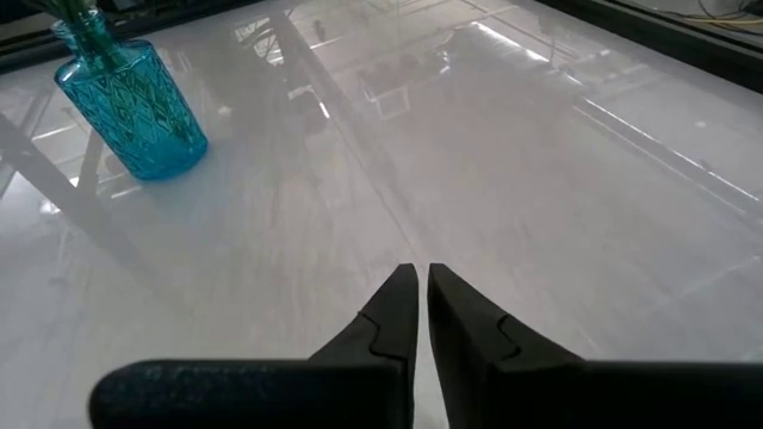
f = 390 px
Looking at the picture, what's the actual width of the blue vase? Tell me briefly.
Probably around 2.5 inches.
